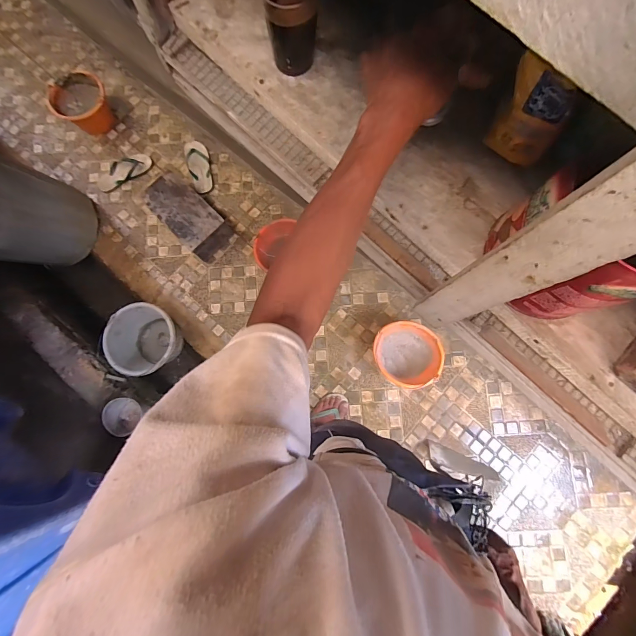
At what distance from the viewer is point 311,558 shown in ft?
0.533

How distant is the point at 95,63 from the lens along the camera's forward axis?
5.101ft

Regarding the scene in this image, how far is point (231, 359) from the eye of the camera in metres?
0.260

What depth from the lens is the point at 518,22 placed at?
0.169 m

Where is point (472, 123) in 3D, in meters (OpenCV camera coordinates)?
(0.202, -0.254, 0.443)

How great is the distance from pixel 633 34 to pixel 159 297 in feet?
5.082

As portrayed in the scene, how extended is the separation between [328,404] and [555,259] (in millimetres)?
1193

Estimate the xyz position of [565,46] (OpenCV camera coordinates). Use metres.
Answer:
(0.119, -0.131, 0.164)

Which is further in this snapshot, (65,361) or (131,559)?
(65,361)

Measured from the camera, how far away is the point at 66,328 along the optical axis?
1281 millimetres

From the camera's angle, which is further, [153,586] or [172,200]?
[172,200]

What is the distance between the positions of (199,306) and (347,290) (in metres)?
0.630

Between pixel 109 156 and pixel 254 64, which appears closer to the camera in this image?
pixel 254 64

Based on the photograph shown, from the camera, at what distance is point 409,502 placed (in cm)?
34.2

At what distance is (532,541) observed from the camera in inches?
49.98

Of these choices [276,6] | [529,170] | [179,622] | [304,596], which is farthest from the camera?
[529,170]

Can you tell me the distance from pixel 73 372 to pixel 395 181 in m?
1.307

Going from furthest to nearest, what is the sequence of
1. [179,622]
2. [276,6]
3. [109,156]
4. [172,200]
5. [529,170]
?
[109,156]
[172,200]
[529,170]
[276,6]
[179,622]

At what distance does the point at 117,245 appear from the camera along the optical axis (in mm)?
1465

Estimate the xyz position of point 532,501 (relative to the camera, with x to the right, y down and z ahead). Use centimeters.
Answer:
(81.3, 69.1, 129.4)

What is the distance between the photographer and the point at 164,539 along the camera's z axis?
5.06 inches

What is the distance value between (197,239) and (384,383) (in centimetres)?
93.8

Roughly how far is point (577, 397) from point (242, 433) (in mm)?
458
